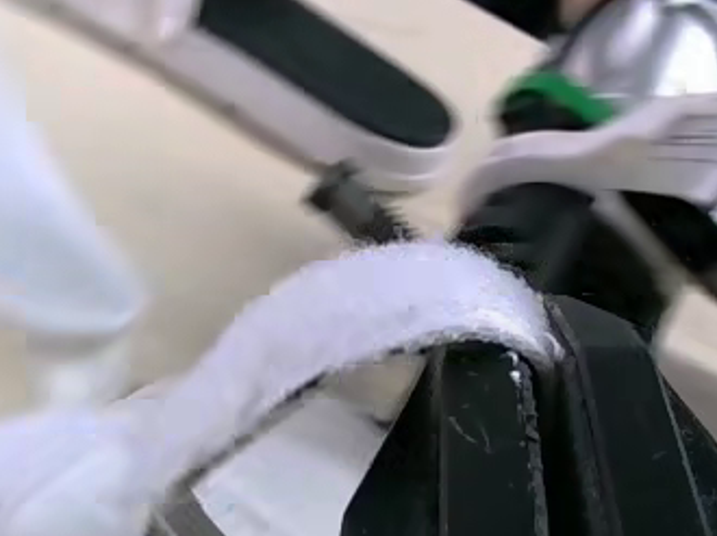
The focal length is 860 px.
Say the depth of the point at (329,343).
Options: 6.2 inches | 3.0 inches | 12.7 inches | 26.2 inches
3.0 inches
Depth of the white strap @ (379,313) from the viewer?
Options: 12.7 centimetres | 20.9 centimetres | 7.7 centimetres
7.7 centimetres
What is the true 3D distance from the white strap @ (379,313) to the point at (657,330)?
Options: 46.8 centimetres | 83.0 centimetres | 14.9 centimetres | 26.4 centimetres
14.9 centimetres
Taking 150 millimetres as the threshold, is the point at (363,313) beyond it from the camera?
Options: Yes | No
No
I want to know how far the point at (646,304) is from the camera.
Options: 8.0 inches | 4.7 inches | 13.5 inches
8.0 inches
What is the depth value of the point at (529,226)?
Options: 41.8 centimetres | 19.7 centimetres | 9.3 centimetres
19.7 centimetres
